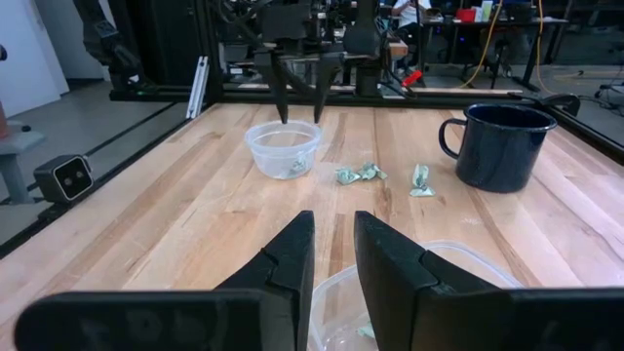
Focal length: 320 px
Estimate depth: the loose sachets located at (354,176). It's 44.3 centimeters away.
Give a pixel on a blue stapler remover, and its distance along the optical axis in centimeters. I can't answer that: there isn't a blue stapler remover in the photo.
The point at (409,245) — depth? The camera is 8.0 centimeters from the point at (409,245).
Depth reading at the point at (103,193)? 42.5 centimeters, roughly.
